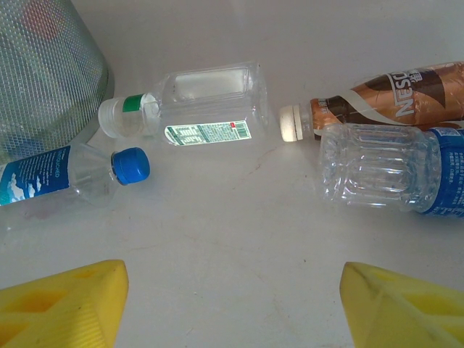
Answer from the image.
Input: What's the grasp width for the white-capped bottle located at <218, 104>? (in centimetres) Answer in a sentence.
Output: The true width of the white-capped bottle located at <218, 104> is 6.6 centimetres.
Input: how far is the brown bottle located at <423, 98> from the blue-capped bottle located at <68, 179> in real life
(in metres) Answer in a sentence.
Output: distance from the blue-capped bottle located at <68, 179> to the brown bottle located at <423, 98> is roughly 0.280 metres
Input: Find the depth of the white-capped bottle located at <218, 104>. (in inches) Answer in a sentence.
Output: The distance from the camera to the white-capped bottle located at <218, 104> is 9.3 inches.
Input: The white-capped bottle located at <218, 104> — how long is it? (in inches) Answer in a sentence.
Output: The real-world length of the white-capped bottle located at <218, 104> comes to approximately 6.4 inches.
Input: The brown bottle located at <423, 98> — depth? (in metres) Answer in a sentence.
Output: The brown bottle located at <423, 98> is at a depth of 0.208 metres.
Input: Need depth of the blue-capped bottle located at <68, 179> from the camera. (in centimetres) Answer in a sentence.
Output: The z-distance from the camera to the blue-capped bottle located at <68, 179> is 22.8 centimetres.
